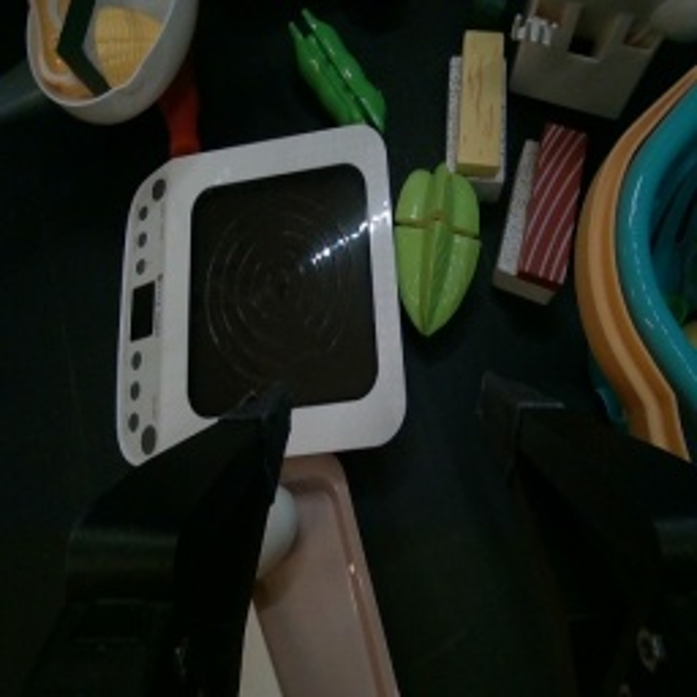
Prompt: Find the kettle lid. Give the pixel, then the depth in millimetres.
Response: I can't find the kettle lid in this picture.

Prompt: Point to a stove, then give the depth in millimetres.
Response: (268, 287), 276 millimeters

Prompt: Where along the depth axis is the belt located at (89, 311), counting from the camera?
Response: I'd need a view that shows the belt, and this one doesn't.

